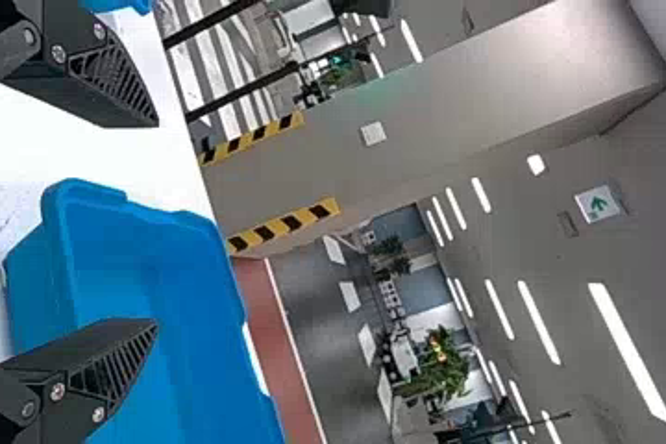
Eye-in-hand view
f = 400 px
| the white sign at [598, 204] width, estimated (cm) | 24.1 |
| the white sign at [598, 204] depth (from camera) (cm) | 293.2 |
